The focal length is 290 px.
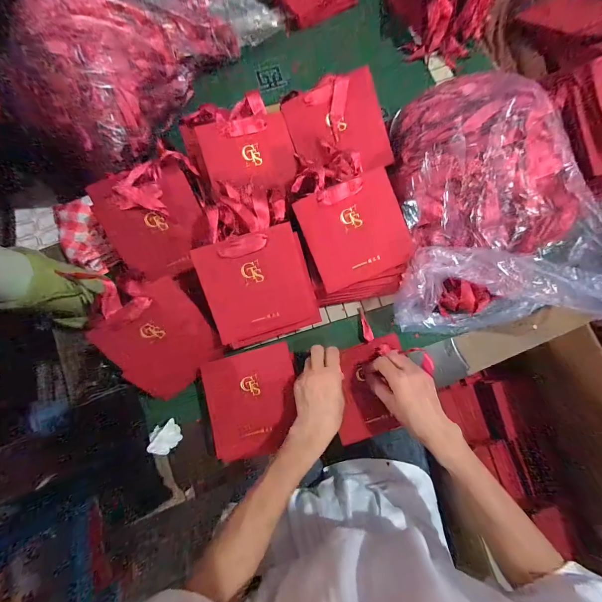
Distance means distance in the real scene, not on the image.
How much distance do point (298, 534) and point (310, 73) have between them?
841mm

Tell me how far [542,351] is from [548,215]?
378 mm

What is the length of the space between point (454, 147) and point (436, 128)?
0.052 meters

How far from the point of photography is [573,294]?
0.357m

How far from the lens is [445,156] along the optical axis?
0.403 metres

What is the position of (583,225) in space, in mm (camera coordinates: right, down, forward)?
(417, -112, 425)

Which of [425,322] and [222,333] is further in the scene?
[425,322]

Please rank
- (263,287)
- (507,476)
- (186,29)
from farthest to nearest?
(507,476), (186,29), (263,287)

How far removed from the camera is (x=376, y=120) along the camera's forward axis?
1.428 feet

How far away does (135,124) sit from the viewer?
480 millimetres

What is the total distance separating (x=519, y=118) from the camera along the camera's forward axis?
1.256 feet

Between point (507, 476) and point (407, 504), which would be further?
point (507, 476)

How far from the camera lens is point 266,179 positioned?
0.450 m

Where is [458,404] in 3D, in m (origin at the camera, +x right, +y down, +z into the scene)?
(0.409, 0.269, 0.747)

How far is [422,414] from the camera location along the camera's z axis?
37.2 centimetres

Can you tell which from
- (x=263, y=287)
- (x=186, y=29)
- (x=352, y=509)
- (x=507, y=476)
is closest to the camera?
(x=263, y=287)

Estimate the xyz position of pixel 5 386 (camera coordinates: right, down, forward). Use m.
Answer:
(-0.382, 0.111, 0.372)

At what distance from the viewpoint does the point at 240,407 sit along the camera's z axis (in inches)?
16.82

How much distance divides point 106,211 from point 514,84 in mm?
606

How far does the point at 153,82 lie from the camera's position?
0.510 meters

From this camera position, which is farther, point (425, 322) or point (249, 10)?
point (249, 10)

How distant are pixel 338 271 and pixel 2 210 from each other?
0.515 m

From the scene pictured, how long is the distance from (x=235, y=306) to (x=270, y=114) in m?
0.292
